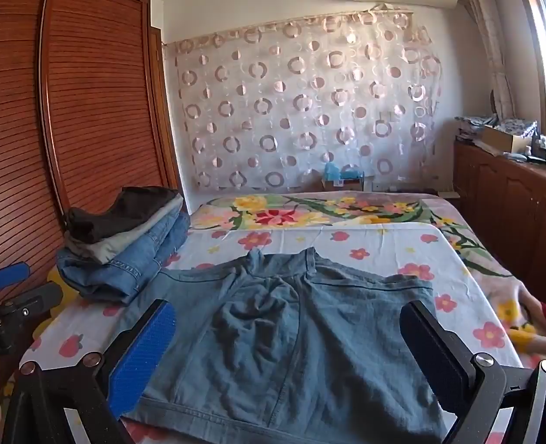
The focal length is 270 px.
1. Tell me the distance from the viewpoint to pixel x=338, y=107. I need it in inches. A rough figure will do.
74 in
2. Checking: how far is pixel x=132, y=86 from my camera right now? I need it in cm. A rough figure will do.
108 cm
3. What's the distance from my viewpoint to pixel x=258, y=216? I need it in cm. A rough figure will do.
134 cm
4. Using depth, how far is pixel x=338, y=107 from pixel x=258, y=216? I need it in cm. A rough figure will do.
114 cm
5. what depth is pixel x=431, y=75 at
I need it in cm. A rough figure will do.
159 cm
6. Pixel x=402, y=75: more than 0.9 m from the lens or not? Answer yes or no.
yes
